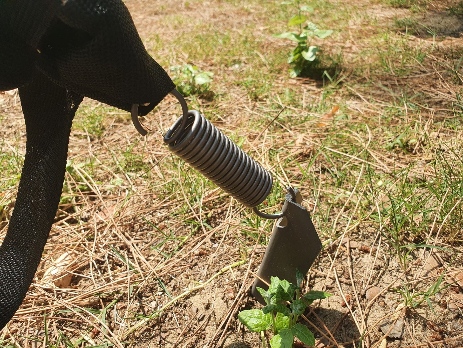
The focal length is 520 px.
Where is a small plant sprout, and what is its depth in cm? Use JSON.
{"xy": [191, 80], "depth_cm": 67.1}
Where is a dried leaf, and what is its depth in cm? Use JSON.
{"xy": [59, 272], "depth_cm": 42.7}
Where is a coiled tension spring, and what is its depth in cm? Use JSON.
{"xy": [216, 157], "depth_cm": 33.0}
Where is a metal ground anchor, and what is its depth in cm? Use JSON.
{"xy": [289, 245], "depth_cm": 37.8}
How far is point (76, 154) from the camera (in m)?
0.57
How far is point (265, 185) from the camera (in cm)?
36.1
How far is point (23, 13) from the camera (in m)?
0.29
